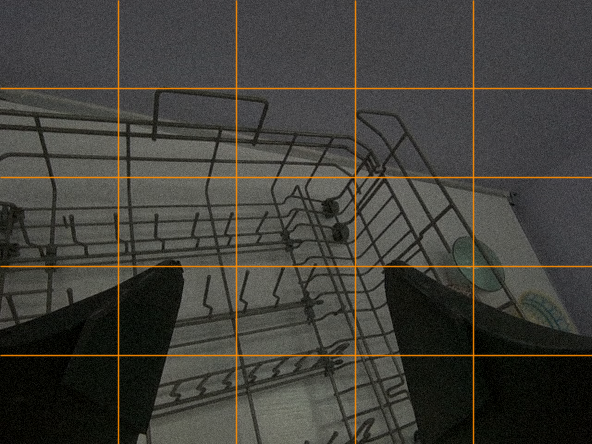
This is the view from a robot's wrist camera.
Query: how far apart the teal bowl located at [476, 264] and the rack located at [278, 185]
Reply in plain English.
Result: I get 40.1 cm.
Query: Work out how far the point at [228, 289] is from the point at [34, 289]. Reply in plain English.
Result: 22.0 cm
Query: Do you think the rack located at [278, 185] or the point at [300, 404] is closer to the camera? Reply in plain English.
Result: The point at [300, 404] is closer to the camera.
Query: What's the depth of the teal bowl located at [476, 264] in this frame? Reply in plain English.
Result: Estimated at 68.1 cm.
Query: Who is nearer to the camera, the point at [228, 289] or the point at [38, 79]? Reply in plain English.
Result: That's the point at [228, 289].
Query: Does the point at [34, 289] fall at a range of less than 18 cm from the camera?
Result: no
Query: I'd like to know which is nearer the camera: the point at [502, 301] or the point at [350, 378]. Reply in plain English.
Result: The point at [350, 378] is closer to the camera.
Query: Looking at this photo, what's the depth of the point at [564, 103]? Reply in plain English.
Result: The depth is 71.0 cm.
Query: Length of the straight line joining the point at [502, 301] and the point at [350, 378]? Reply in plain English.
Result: Roughly 39.0 cm in a straight line.
